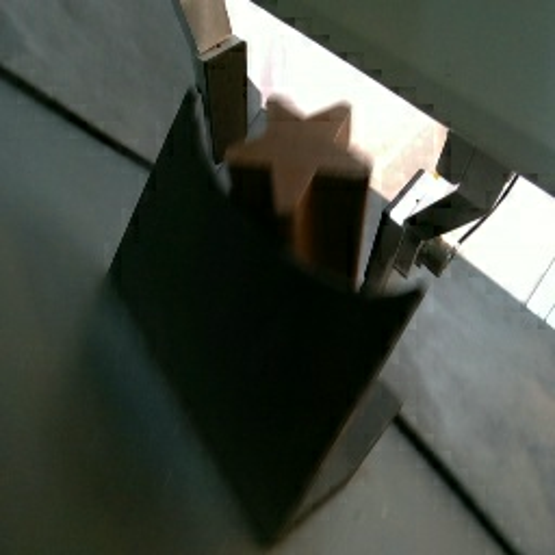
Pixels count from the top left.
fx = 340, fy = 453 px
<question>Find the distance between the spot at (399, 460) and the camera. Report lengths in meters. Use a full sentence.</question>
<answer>The camera is separated from the spot at (399, 460) by 0.241 m.</answer>
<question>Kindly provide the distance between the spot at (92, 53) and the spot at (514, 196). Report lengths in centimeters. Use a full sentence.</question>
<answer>Measured in 3D, the distance from the spot at (92, 53) to the spot at (514, 196) is 54.8 cm.</answer>
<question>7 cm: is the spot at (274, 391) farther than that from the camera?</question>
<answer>Yes.</answer>
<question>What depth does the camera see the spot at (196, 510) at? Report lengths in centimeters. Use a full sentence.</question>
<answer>The estimated depth of the spot at (196, 510) from the camera is 9.6 cm.</answer>
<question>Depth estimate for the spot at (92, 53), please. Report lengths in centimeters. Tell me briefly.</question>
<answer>The spot at (92, 53) sits 33.0 cm from the camera.</answer>
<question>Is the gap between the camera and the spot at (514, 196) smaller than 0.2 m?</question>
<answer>No.</answer>
